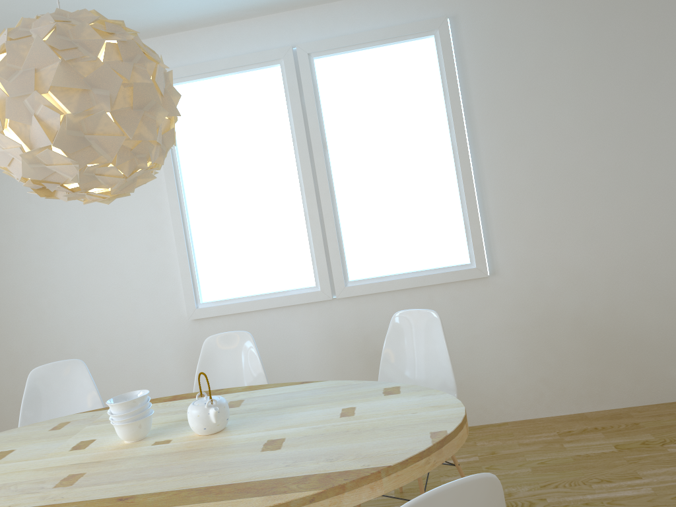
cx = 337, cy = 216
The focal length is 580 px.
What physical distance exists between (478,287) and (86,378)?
2.24 m

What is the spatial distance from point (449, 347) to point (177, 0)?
255 centimetres

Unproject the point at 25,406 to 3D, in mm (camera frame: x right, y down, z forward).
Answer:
(-1531, 929, 2861)

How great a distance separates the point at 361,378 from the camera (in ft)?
11.9

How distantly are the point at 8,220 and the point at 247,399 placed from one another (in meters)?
2.41

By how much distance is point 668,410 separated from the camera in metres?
3.36

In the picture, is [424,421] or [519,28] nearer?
[424,421]

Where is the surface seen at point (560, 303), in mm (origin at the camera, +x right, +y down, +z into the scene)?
(1333, 520, 3506)

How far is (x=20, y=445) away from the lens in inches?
89.4

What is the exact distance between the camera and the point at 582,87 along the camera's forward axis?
346cm

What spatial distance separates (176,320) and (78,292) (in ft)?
2.21

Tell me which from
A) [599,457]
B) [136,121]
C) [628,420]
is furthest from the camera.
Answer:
[628,420]

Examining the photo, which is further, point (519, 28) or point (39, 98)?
point (519, 28)

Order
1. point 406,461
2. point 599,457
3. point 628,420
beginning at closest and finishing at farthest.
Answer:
1. point 406,461
2. point 599,457
3. point 628,420

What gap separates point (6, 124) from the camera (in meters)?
1.72

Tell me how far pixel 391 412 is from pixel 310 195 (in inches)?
71.8

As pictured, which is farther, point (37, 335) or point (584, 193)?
point (37, 335)

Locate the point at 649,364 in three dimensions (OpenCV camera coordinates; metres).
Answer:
(1.85, 0.87, 3.47)

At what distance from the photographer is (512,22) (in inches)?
137

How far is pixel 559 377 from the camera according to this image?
11.5 feet

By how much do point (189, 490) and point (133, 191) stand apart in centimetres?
98

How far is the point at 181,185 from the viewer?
3.68 m

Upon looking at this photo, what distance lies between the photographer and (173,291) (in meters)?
3.74
